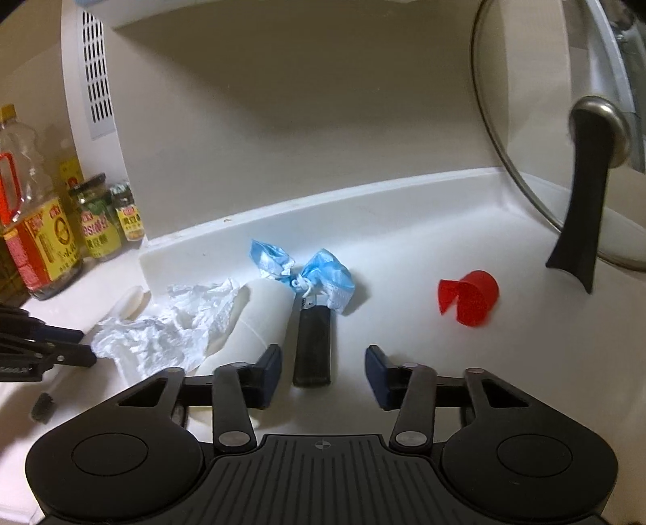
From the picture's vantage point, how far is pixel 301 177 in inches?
10.77

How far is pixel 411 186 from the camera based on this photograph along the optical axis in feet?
1.009

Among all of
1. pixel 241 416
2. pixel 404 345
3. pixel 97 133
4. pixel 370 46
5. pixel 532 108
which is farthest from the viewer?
pixel 97 133

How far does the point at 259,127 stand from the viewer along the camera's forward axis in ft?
0.770

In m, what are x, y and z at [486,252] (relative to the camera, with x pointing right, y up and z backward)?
(0.172, 0.028, -0.280)

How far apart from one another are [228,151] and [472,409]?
0.253m

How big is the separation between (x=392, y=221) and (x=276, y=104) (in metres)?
0.172

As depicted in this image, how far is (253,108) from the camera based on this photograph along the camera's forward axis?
8.82 inches

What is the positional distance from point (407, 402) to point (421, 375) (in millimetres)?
17

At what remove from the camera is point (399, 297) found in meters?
0.237

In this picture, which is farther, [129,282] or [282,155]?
[129,282]

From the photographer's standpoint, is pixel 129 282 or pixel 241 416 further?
pixel 129 282

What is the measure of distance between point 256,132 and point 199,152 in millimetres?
52

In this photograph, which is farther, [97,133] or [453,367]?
[97,133]

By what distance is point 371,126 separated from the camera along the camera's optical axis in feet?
0.887

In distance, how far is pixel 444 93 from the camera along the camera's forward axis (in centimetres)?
27.4

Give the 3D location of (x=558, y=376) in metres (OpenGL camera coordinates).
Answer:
(0.157, -0.065, -0.145)

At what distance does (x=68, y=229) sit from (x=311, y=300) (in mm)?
387

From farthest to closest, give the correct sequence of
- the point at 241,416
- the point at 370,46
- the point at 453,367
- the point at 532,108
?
1. the point at 532,108
2. the point at 370,46
3. the point at 453,367
4. the point at 241,416

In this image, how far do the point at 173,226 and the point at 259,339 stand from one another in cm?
15.1

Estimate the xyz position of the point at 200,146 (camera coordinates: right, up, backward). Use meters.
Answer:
(-0.103, 0.113, -0.224)

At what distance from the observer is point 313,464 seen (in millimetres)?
50

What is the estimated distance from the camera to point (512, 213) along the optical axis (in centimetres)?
35.7
